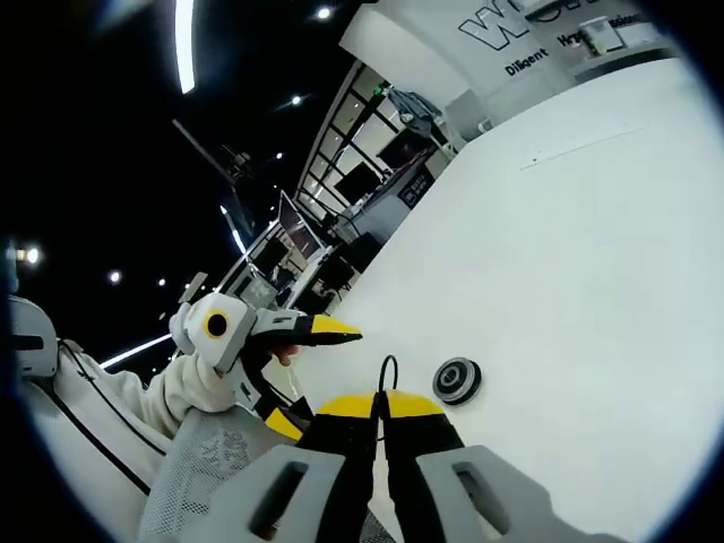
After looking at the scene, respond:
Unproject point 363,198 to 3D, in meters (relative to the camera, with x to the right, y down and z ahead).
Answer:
(-0.114, -0.959, 2.772)

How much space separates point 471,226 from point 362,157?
4.211m

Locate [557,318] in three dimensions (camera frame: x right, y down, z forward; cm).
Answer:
(15.5, 3.4, 15.7)

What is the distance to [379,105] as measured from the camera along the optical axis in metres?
3.014

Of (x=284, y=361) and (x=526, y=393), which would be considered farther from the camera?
(x=284, y=361)

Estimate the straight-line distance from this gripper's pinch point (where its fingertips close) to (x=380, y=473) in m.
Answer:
0.133

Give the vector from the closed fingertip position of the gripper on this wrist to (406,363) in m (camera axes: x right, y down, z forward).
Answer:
(0.037, 0.042, 0.152)

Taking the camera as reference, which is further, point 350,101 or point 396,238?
point 350,101

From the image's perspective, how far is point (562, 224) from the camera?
212mm

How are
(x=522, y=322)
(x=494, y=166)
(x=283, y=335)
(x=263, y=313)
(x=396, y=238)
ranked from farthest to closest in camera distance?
(x=396, y=238) → (x=494, y=166) → (x=263, y=313) → (x=283, y=335) → (x=522, y=322)

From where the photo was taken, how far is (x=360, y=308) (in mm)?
529

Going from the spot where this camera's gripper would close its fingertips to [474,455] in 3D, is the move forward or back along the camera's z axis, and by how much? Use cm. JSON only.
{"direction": "back", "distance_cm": 7.7}

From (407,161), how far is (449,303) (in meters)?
2.582

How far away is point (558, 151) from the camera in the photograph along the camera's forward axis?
30.4 cm

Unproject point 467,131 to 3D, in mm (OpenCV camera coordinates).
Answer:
(937, -1454, 1926)

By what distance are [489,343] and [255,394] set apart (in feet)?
0.750

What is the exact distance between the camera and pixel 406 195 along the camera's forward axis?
215.6 cm

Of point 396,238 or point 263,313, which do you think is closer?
point 263,313

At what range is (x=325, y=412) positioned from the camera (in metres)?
0.079

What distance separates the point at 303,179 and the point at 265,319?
18.282 feet

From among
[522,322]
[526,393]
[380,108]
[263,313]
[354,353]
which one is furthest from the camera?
[380,108]

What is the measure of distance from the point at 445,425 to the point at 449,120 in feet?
8.677

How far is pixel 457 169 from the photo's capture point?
762 mm

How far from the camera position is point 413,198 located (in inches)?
85.98

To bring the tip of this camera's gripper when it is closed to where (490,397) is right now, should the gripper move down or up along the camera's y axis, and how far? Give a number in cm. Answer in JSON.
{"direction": "down", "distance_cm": 3.5}

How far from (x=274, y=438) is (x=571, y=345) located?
0.362 m

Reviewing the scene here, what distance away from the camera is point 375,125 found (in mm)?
3339
